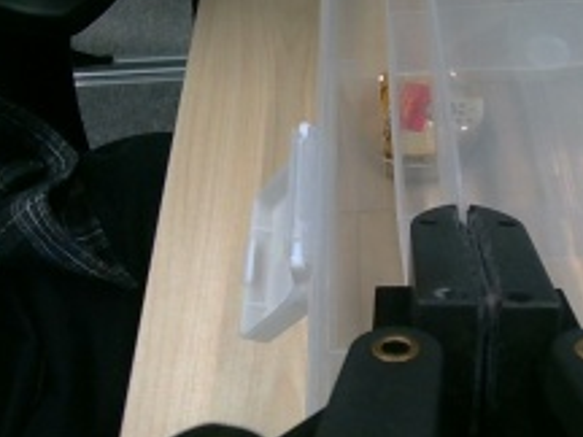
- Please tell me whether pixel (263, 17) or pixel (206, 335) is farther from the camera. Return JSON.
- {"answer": "pixel (263, 17)"}
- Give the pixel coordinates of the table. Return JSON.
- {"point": [238, 49]}
